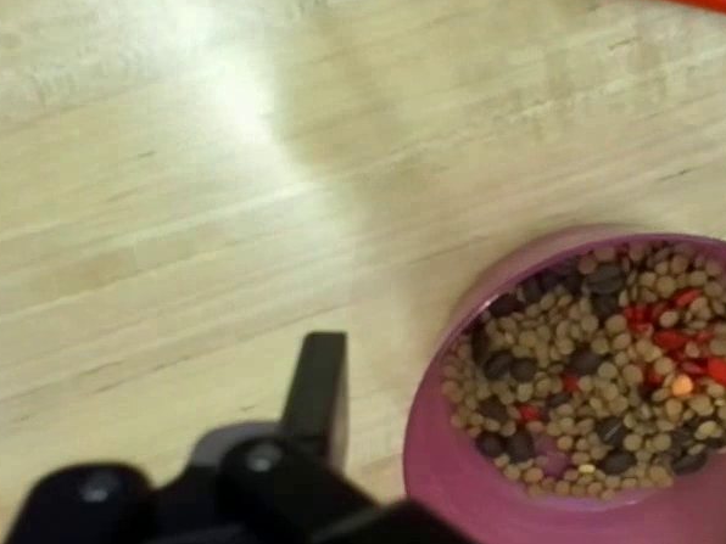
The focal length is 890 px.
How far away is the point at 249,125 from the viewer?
0.802 feet

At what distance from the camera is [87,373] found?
26.9cm

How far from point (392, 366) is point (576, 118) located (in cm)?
9.0

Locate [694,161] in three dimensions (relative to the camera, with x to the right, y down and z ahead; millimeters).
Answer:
(94, -31, 246)

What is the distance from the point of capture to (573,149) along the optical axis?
24.6cm

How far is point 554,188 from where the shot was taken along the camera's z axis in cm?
24.9

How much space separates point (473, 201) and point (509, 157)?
16 millimetres

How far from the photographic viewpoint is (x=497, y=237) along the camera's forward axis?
0.834 ft

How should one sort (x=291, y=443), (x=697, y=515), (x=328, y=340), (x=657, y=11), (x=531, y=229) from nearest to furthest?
(x=291, y=443)
(x=328, y=340)
(x=657, y=11)
(x=531, y=229)
(x=697, y=515)

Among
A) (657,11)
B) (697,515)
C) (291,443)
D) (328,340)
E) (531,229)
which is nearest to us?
(291,443)

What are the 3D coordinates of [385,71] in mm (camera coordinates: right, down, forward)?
(6, -54, 239)

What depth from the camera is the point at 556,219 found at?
0.828ft

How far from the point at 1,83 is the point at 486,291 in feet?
0.457

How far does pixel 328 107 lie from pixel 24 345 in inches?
4.40

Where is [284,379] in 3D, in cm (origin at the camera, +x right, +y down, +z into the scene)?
(-2.3, 3.2, 27.0)

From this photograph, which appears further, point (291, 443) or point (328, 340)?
point (328, 340)

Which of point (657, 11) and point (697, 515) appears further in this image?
point (697, 515)

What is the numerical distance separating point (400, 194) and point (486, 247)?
30 millimetres

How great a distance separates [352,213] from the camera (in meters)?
0.252

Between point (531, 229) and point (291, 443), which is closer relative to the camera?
point (291, 443)

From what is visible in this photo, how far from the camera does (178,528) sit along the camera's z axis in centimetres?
11.0

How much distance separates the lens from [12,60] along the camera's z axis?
23.9 cm

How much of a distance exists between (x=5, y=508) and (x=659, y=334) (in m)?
0.207
